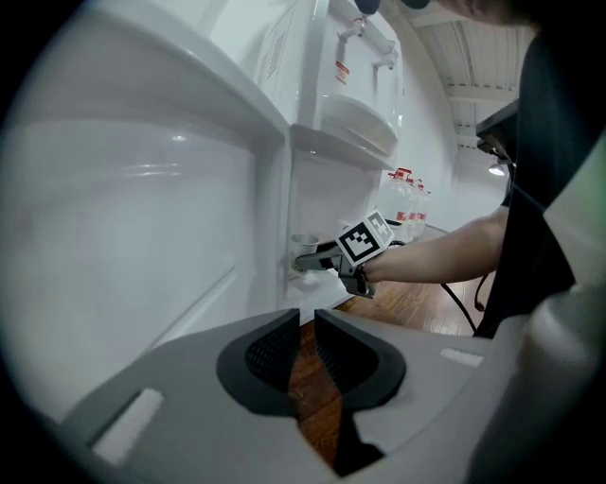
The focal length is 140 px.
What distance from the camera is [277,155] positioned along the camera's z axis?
6.10 inches

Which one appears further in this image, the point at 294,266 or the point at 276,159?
the point at 294,266

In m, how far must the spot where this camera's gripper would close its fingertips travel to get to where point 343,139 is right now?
0.231

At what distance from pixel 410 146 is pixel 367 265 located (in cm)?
164.9

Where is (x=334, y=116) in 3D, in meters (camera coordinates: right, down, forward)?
(0.041, -0.178, 0.162)

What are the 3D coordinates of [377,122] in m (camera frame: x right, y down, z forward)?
(0.118, -0.198, 0.179)

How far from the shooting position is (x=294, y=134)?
0.551 feet

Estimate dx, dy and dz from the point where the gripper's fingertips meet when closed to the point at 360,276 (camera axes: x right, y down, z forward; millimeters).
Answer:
(91, 10, 135)

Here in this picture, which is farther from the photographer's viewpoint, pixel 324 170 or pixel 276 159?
pixel 324 170

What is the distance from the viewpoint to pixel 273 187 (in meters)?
0.174

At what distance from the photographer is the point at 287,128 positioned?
144 millimetres

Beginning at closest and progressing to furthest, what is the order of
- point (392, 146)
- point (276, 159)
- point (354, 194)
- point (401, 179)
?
1. point (276, 159)
2. point (392, 146)
3. point (354, 194)
4. point (401, 179)

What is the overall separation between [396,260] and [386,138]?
0.760 ft

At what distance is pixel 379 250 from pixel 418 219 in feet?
4.266

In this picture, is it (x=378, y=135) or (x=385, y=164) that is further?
(x=385, y=164)

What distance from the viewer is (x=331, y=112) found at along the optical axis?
0.512 feet

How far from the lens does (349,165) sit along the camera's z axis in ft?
0.945

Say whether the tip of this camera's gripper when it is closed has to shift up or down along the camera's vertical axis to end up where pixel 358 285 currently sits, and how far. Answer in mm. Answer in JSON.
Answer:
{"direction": "down", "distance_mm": 28}

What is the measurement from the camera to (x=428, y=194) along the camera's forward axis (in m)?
1.090

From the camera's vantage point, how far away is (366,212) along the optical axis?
1.250ft

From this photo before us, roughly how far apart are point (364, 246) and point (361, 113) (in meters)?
0.207

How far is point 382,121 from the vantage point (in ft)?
0.587

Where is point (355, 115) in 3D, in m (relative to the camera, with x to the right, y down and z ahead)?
(0.074, -0.189, 0.164)

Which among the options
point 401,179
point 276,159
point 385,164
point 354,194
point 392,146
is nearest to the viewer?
point 276,159

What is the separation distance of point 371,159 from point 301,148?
0.523ft

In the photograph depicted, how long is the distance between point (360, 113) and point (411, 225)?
1202 millimetres

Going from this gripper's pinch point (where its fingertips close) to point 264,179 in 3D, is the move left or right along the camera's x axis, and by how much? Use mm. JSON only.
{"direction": "left", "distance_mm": 60}
